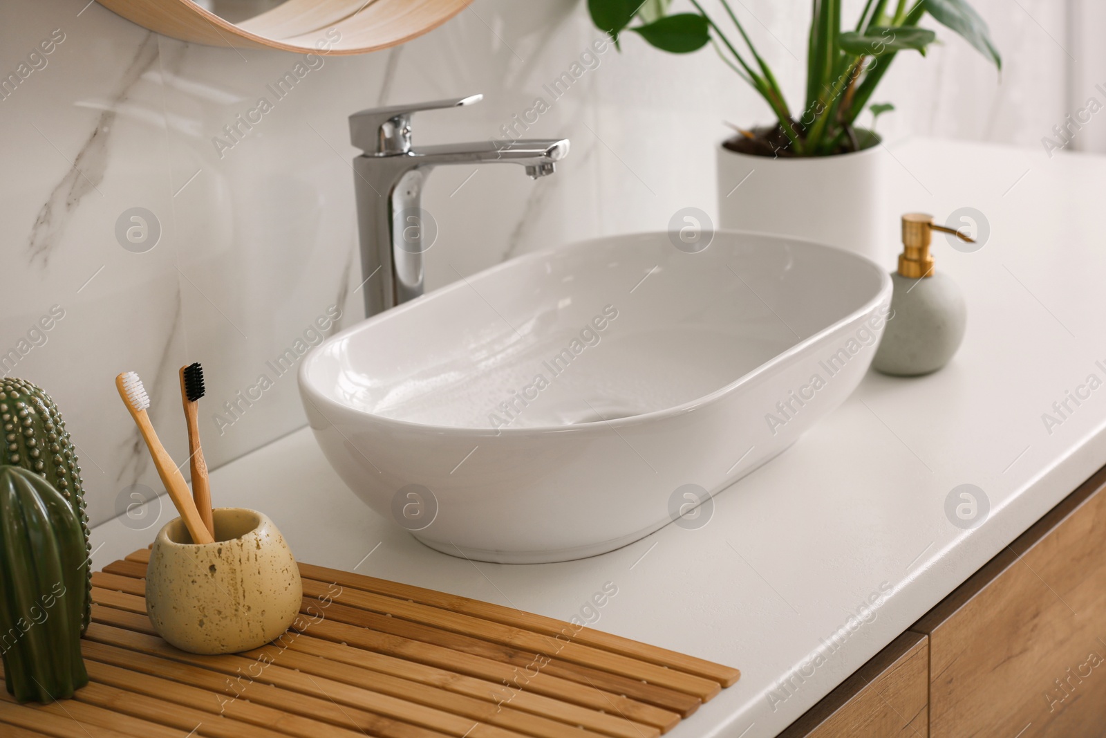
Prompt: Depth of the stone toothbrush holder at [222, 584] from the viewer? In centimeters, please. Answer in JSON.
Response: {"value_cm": 100.7}

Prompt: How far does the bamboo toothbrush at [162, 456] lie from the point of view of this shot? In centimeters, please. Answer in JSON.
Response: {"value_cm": 102.6}

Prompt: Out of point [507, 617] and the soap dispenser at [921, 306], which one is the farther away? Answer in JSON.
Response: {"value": "soap dispenser at [921, 306]"}

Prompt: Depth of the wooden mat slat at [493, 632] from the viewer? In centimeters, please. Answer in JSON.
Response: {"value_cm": 105.3}

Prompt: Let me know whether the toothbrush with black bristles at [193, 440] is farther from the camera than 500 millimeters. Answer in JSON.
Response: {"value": true}

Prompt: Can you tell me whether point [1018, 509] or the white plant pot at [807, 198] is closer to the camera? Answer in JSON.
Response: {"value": "point [1018, 509]"}

